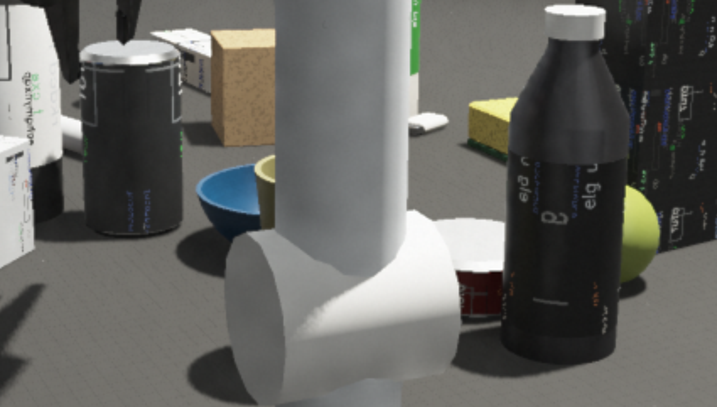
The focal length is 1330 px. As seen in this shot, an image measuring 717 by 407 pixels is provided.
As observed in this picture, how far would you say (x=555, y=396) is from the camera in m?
0.662

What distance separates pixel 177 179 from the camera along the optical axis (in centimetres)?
88.9

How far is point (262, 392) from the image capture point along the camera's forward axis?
18.23 inches

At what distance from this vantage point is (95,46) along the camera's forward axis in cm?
87.7

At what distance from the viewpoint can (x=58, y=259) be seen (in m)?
0.841

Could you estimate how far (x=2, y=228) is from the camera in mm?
819

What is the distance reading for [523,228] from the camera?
687 mm

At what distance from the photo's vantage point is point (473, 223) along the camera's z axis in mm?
808
